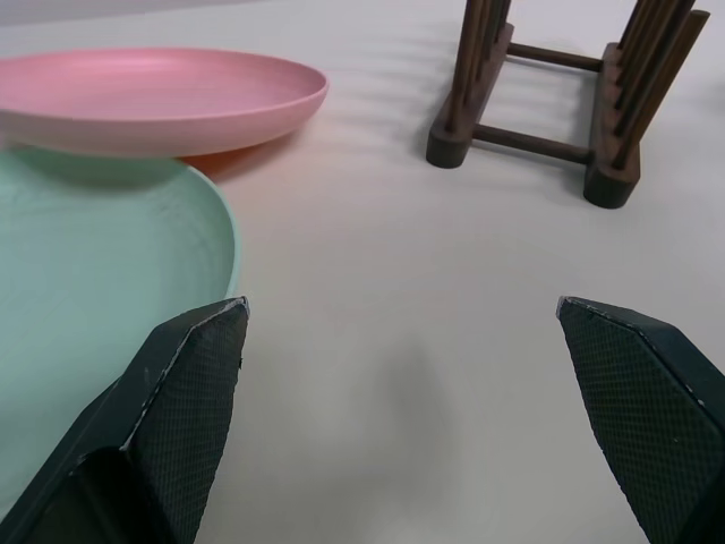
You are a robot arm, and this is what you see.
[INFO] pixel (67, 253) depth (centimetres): 20.7
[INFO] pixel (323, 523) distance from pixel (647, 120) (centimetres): 23.8
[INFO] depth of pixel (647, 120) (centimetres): 22.6
